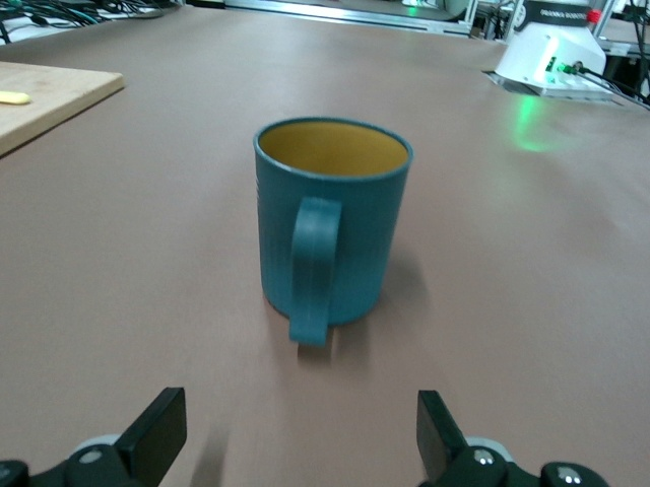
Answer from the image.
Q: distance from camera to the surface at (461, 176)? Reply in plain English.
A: Its depth is about 41 cm.
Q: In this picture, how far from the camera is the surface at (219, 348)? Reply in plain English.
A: 21 cm from the camera.
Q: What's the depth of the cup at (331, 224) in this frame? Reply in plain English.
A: Close to 16 cm.
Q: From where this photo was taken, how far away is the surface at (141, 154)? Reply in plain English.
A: Roughly 39 cm from the viewpoint.
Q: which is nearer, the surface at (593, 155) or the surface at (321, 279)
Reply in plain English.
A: The surface at (321, 279) is nearer the lens.
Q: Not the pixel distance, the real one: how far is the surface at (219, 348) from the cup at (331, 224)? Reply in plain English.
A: Straight line: 10 cm.
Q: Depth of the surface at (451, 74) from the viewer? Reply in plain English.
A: Around 84 cm.
